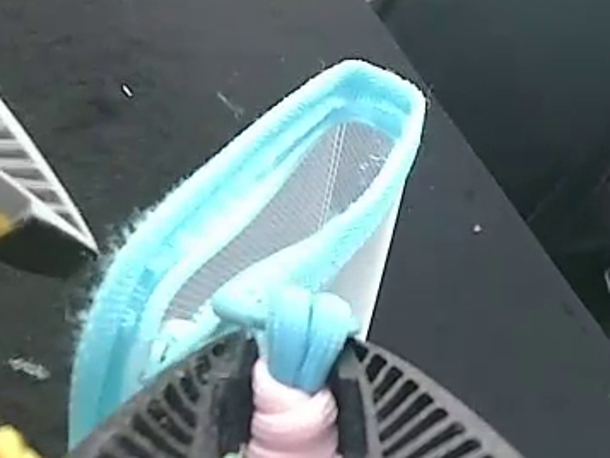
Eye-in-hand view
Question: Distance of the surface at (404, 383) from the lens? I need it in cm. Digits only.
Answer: 11

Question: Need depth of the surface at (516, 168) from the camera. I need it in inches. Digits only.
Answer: 29

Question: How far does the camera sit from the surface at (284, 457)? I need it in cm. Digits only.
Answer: 12

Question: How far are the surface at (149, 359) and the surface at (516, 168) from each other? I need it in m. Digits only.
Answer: 0.63

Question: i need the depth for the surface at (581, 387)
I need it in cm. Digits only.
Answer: 45

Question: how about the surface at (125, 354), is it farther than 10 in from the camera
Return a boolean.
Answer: False

